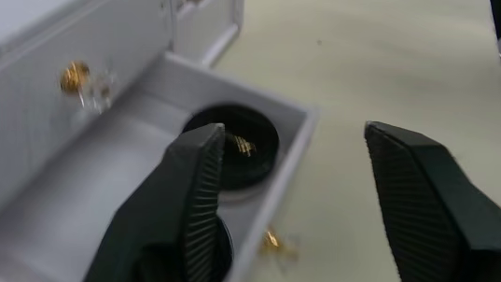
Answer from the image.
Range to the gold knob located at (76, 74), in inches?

I'd estimate 5.8 in.

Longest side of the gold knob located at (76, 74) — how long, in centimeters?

Looks like 1.4 cm.

